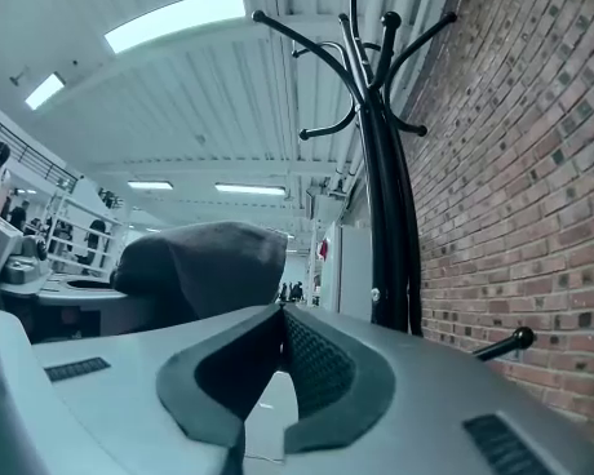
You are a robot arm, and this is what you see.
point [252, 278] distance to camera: 5.0 in.
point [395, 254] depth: 7.8 in.
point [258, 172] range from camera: 111.9 in.
